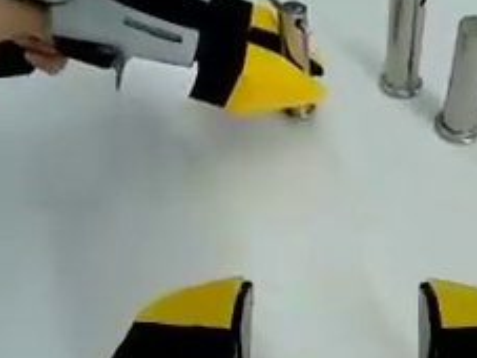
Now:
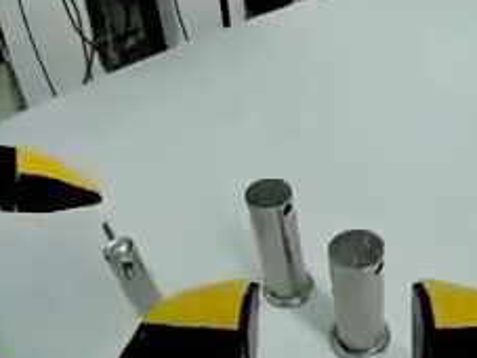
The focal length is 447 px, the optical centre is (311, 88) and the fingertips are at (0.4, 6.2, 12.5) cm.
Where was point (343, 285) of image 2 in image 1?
[460, 63]
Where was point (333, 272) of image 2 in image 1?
[457, 46]
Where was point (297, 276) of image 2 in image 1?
[412, 74]
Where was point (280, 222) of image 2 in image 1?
[414, 13]
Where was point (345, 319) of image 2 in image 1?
[451, 106]
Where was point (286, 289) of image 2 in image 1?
[402, 81]
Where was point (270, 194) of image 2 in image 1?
out of view
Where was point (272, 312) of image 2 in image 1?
[386, 101]
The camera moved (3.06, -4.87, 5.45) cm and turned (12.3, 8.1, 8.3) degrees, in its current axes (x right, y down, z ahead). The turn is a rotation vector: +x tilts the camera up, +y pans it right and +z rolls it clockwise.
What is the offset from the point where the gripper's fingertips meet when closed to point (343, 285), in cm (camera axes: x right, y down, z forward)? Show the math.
Match in image 1: (460, 63)
Lens distortion: too large to triangulate
Depth ≈ 14.6 cm
Right of the camera ≈ 1.1 cm
Down from the camera ≈ 6.9 cm
From the fingertips = (right, down, depth) - fingertips = (1.1, 6.9, 14.6) - (0.4, 6.2, 12.5) = (0.7, 0.7, 2.1) cm
Would the fingertips close on that exact spot? no
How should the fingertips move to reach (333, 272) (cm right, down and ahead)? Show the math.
Match in image 1: (457, 46)
Lens distortion: too large to triangulate
Depth ≈ 14.7 cm
Right of the camera ≈ 0.8 cm
Down from the camera ≈ 6.4 cm
From the fingertips = (right, down, depth) - fingertips = (0.8, 6.4, 14.7) - (0.4, 6.2, 12.5) = (0.4, 0.2, 2.2) cm
Would the fingertips close on that exact spot? no
